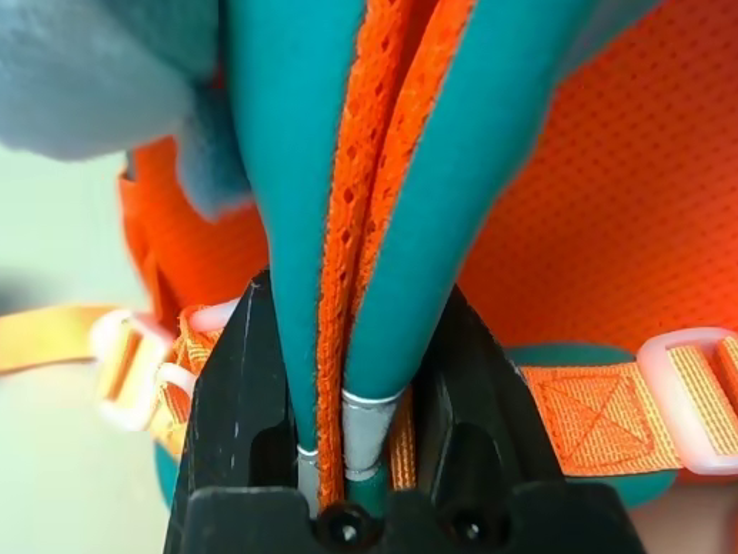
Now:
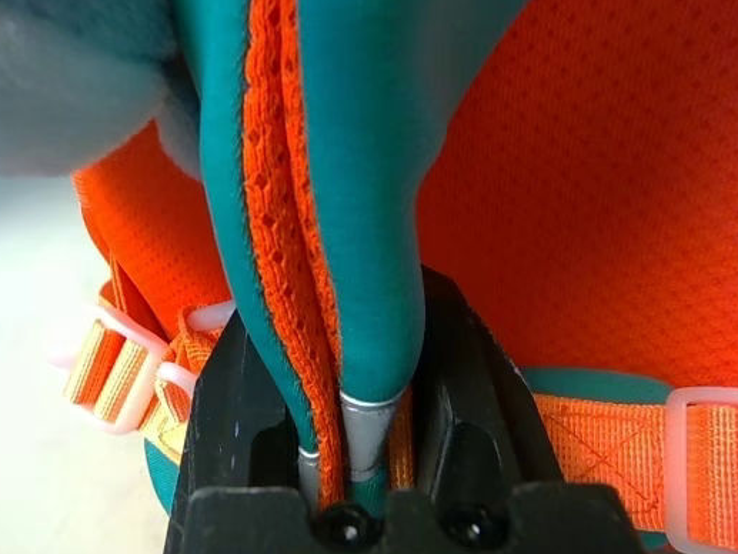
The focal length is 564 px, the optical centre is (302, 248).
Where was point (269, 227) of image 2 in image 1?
moved
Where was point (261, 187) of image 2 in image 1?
moved
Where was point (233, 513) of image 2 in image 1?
on the gripper
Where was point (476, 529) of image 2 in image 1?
on the gripper
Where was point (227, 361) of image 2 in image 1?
on the gripper
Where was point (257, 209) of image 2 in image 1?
moved
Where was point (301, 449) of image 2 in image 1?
moved
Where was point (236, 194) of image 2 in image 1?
moved
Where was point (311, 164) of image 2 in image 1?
moved
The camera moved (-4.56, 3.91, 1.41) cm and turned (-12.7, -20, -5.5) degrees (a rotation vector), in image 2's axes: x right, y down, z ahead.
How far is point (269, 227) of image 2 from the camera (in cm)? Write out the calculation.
Same point in image 1: it moved, so can't triangulate
Depth by eye ≈ 6.7 cm
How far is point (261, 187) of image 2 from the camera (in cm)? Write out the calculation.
Same point in image 1: it moved, so can't triangulate
Depth by eye ≈ 6.4 cm
